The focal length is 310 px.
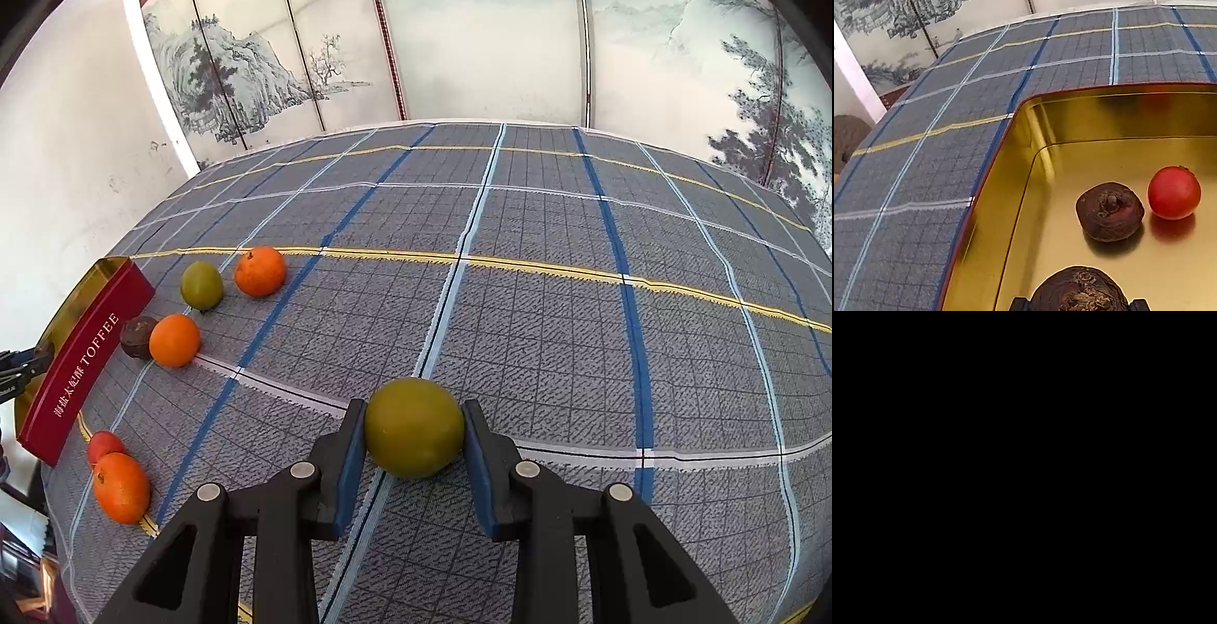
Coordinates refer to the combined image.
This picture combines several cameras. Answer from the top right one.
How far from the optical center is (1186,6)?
0.467 metres

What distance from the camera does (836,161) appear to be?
134.3cm

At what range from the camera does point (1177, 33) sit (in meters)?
0.375

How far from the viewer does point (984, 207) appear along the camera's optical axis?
0.538ft

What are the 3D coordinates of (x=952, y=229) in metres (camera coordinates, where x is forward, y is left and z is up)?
(0.221, 0.055, -0.052)

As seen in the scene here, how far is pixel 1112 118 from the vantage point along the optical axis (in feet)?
0.721

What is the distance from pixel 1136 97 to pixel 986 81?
0.240 meters

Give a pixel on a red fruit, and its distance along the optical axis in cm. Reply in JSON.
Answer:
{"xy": [1174, 193], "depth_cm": 15.2}

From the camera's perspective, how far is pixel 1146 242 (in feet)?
0.532

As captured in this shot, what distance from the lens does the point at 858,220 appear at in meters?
0.275

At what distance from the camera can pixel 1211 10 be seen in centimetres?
43.5

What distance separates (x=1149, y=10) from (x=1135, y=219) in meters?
0.457

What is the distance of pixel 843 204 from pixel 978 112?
18.5cm

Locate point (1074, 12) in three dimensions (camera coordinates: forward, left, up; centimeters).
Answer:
(55.4, -8.2, 28.1)

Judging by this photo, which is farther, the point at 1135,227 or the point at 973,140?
the point at 973,140

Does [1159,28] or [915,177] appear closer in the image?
[915,177]

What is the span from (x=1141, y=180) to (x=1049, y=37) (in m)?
0.341

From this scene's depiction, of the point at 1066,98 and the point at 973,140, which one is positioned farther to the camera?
the point at 973,140
